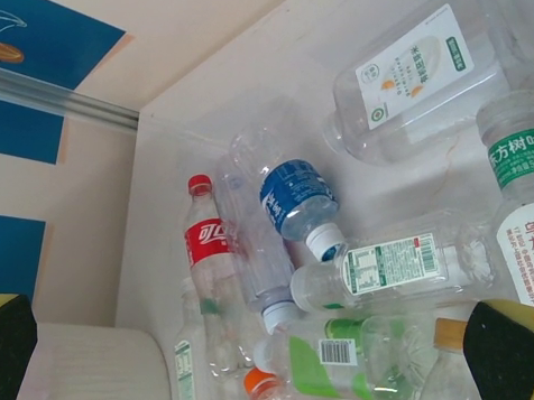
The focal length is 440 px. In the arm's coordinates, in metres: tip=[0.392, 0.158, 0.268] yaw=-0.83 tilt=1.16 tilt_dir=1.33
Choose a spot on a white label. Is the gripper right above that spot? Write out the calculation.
White label: at (429, 58)
Where the gripper would land: right of the picture
Gap right in the picture ≈ -0.046 m
Gap up in the picture ≈ 0.183 m
Picture right, in the arm's axes = (cos(yaw), sin(yaw)) = (cos(-0.83), sin(-0.83)) = (0.675, -0.738)
Picture up, in the arm's axes = (-sin(yaw), cos(yaw)) = (0.738, 0.675)
Move = gap right × picture right + gap up × picture up = -0.046 × (0.675, -0.738) + 0.183 × (0.738, 0.675) = (0.104, 0.157) m
Goal = tip + move = (0.392, 0.158) + (0.104, 0.157) = (0.496, 0.315) m
Length of the move = √(0.104² + 0.157²) = 0.188 m
Lined up (within 0.02 m)? 0.188 ≥ 0.02, so no
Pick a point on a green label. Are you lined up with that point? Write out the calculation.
Green label: at (533, 149)
Where the gripper would land: right of the picture
Gap right in the picture ≈ -0.002 m
Gap up in the picture ≈ 0.099 m
Picture right, in the arm's axes = (cos(yaw), sin(yaw)) = (cos(-0.83), sin(-0.83)) = (0.675, -0.738)
Picture up, in the arm's axes = (-sin(yaw), cos(yaw)) = (0.738, 0.675)
Move = gap right × picture right + gap up × picture up = -0.002 × (0.675, -0.738) + 0.099 × (0.738, 0.675) = (0.072, 0.068) m
Goal = tip + move = (0.392, 0.158) + (0.072, 0.068) = (0.464, 0.226) m
Length of the move = √(0.072² + 0.068²) = 0.099 m
Lined up (within 0.02 m)? 0.099 ≥ 0.02, so no
